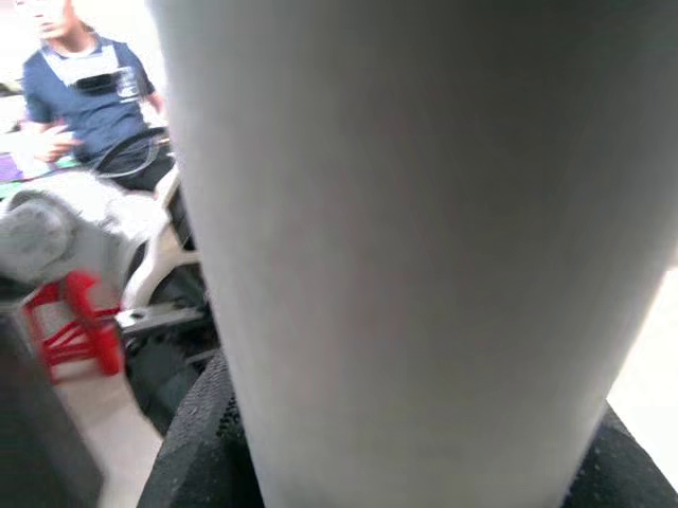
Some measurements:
Input: Can you measure the spot at pixel column 54, row 222 to the spot at pixel column 324, row 284? (Unit: centimeters) Digits only.
Output: 26.8
Input: Which one is less deep in the scene, the spot at pixel column 530, row 195 or the spot at pixel column 217, row 455?
Output: spot at pixel column 530, row 195
Input: Tell me the distance from the viewpoint to the spot at pixel column 377, row 246. (Unit: centimeters) Digits only.
Output: 4.3
Input: In this photo, does the spot at pixel column 331, row 122 lie less than 2.2 centimeters from the point the shot was taken from?
Output: No
Input: what's the real distance the spot at pixel column 637, row 88 to the spot at pixel column 217, row 455
(Unit: centimeters) Digits only.
Output: 6.7
